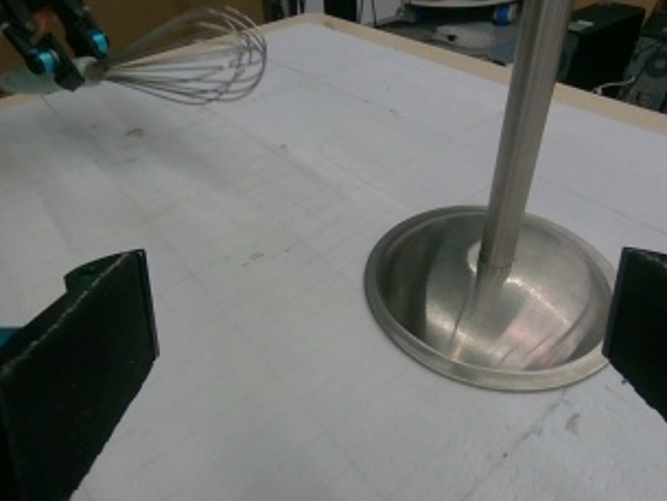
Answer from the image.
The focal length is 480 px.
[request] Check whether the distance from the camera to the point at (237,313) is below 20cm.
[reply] Nope.
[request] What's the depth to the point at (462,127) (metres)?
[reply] 0.428m.
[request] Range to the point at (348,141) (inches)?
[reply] 16.6in.
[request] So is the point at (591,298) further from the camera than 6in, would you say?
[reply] Yep.
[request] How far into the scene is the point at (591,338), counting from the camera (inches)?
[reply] 9.3in.
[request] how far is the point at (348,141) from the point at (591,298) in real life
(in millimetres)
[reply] 242mm.
